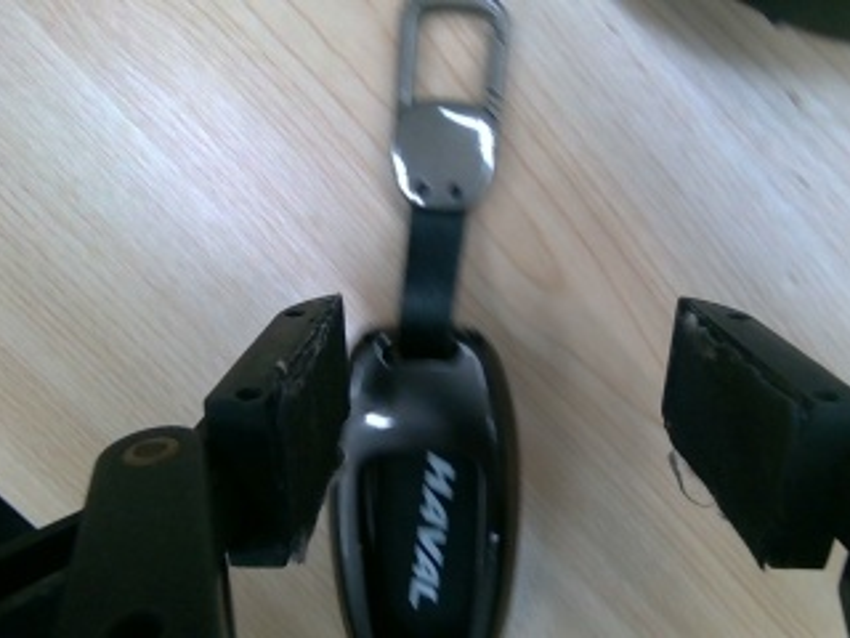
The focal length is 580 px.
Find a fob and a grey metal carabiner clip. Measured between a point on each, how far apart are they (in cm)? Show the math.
Fob: at (426, 490), depth ~ 10.3 cm
Grey metal carabiner clip: at (444, 142), depth ~ 11.2 cm
Gap in the image plane ~ 6.5 cm
Depth gap = 11.2 - 10.3 = 0.9 cm
Total distance = sqrt(gap in the image plane**2 + depth gap**2) = sqrt(6.5**2 + 0.9**2) = 6.6 cm
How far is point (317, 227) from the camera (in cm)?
12.5
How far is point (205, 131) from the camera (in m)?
0.122
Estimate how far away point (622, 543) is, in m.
0.138
